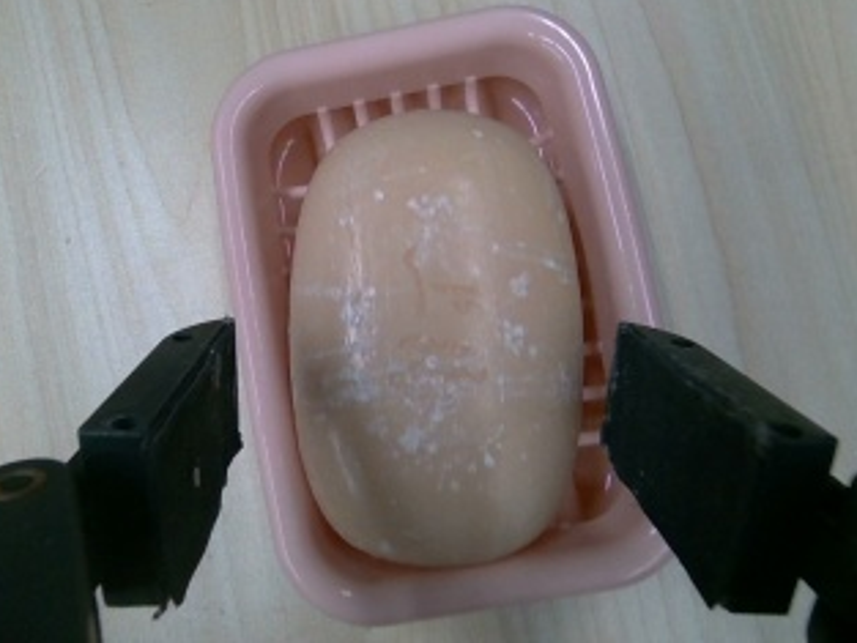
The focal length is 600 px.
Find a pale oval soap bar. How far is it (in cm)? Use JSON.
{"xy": [433, 321], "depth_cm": 11.0}
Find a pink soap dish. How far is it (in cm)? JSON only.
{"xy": [494, 61], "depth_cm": 12.9}
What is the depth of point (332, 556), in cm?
12.1
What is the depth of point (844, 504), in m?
0.063
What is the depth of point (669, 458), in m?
0.079
